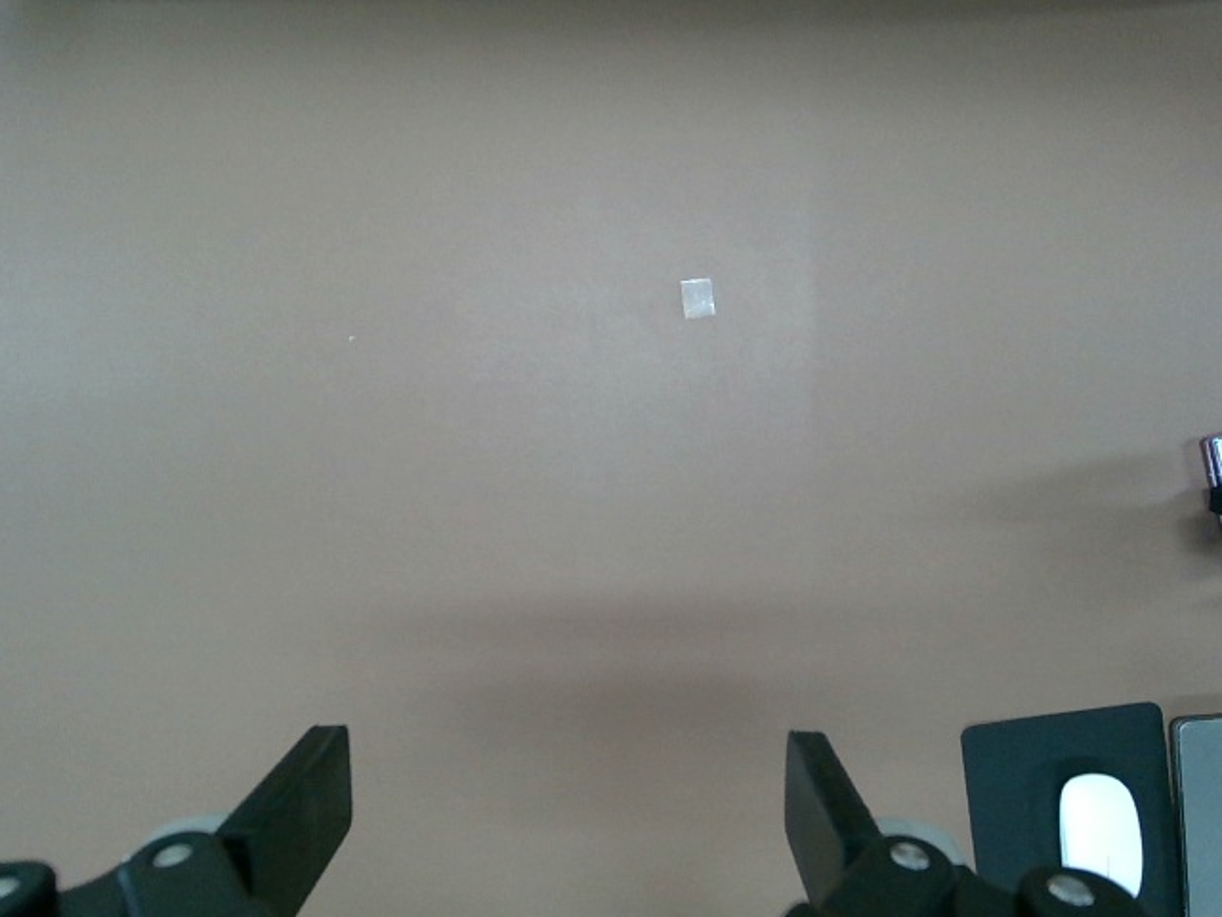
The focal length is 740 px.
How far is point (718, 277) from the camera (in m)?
0.58
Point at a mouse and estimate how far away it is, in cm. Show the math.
Location: (1095, 833)
Edge pixels: (1060, 834), (1140, 834)
Size in pixels = 1140 - 1060 = 80 px
True size ≈ 6.1 cm
Depth = focal length · true size / size in pixels = 740 · 6.1 / 80 = 56.4 cm
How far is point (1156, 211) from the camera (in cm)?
57.4
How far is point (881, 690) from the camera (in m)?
0.60
